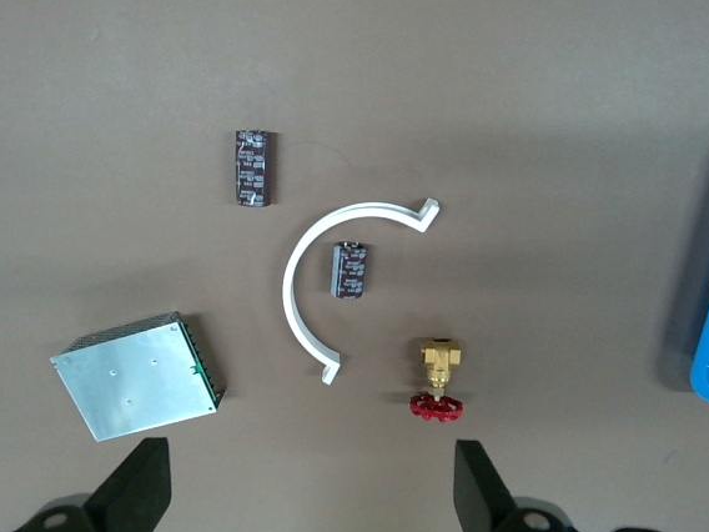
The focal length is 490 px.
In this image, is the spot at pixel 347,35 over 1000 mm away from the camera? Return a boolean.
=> False
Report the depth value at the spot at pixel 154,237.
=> About 443 mm
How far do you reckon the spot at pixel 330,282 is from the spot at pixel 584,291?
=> About 245 mm
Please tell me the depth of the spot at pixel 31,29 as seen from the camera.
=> About 390 mm
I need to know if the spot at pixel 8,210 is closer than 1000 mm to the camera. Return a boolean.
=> True
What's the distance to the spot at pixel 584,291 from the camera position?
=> About 468 mm
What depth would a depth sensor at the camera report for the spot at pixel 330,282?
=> About 460 mm
